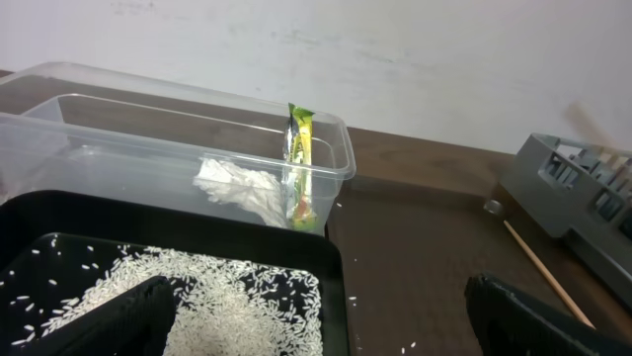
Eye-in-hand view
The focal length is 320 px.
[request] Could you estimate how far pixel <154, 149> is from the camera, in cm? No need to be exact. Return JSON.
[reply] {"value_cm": 25}
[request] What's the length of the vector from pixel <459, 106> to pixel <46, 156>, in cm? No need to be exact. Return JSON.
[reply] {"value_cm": 65}
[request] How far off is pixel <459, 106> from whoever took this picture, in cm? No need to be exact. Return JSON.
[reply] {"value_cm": 64}
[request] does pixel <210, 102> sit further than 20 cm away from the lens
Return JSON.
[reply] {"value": true}
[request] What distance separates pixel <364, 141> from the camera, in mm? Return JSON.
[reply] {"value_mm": 592}
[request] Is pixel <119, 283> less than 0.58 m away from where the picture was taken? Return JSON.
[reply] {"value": true}
